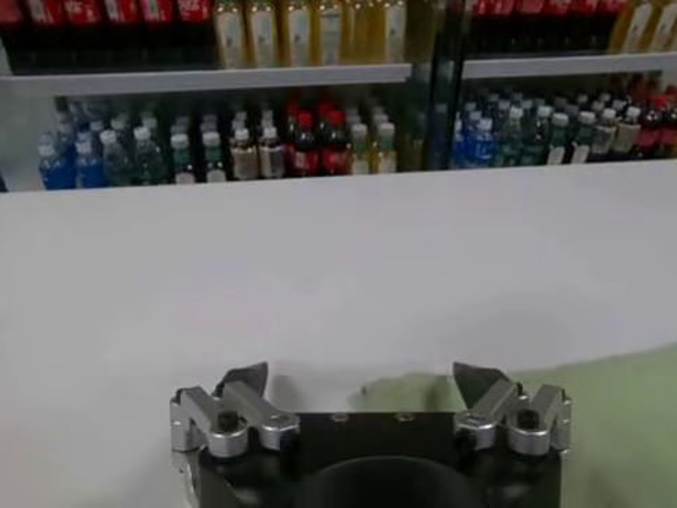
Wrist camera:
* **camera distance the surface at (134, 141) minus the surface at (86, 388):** 83.3 centimeters
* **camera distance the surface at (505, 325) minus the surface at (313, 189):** -12.6 centimeters
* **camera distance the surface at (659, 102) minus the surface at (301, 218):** 90.4 centimeters
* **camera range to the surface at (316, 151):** 113.0 centimeters
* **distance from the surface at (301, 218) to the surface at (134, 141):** 86.3 centimeters
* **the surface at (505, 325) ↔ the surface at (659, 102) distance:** 135.0 centimeters
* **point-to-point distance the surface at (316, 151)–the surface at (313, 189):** 76.5 centimeters
